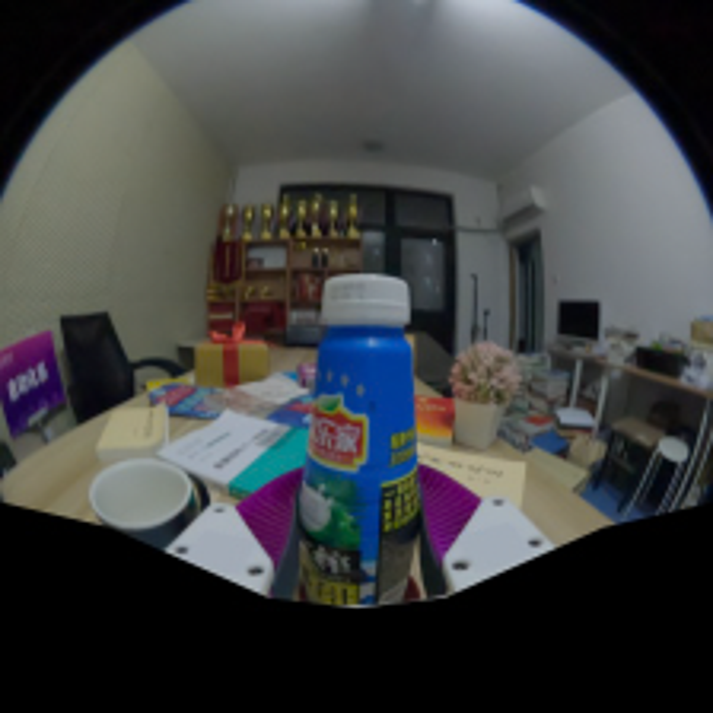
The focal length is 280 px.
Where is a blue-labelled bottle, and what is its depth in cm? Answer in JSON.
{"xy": [361, 507], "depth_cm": 8.8}
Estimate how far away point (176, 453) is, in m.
0.313
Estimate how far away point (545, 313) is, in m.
2.579
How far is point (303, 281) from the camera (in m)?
3.049
